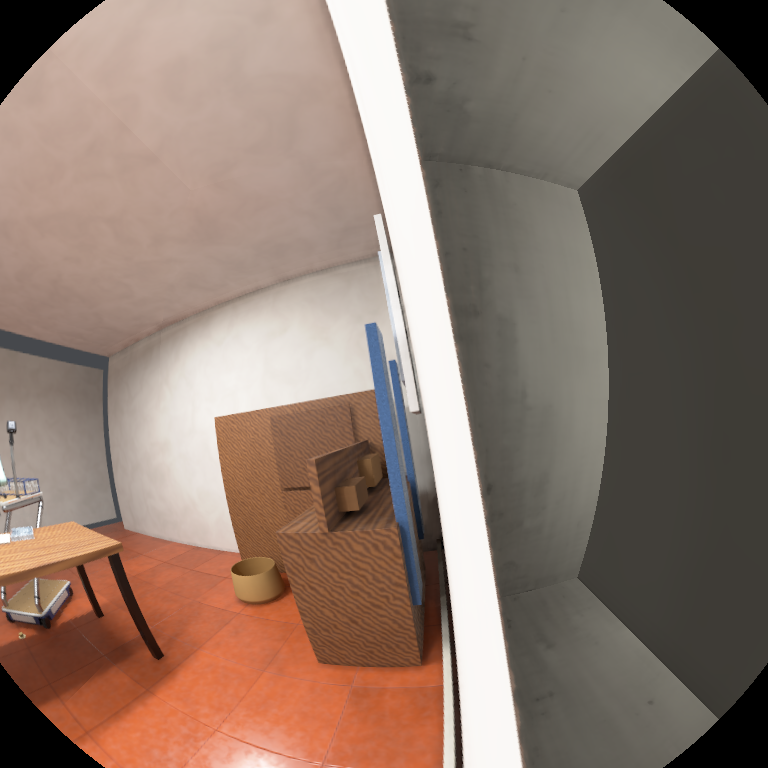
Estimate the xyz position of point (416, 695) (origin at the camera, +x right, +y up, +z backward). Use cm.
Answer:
(14.3, -137.4, -71.3)

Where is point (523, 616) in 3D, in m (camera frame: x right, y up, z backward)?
(0.160, -0.267, -0.224)

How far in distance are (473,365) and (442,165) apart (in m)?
0.276

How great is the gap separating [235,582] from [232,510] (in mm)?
798

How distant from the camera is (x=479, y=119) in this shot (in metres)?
0.133

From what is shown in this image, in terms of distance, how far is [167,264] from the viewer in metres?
1.967

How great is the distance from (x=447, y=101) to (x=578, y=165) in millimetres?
198

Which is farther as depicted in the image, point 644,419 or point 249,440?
point 249,440

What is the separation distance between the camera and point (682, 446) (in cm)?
5.4

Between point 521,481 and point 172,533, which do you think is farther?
point 172,533

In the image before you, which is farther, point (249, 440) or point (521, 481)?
point (249, 440)

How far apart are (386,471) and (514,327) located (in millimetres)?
2059

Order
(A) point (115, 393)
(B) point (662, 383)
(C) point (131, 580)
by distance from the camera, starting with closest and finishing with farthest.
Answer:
(B) point (662, 383) < (C) point (131, 580) < (A) point (115, 393)

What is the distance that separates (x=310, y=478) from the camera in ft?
3.590

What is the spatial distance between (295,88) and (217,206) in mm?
1066

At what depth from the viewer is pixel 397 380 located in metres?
1.972

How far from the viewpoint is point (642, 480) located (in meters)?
0.075

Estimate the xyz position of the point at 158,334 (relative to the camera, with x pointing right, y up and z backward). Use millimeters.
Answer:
(-3188, 700, -3126)

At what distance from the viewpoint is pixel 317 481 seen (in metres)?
1.089

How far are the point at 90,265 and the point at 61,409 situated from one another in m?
3.684

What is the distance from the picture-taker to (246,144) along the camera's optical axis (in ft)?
3.737

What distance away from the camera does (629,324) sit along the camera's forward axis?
0.250ft

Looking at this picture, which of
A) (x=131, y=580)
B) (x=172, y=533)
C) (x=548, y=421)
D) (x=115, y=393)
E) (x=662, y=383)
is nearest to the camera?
(x=662, y=383)
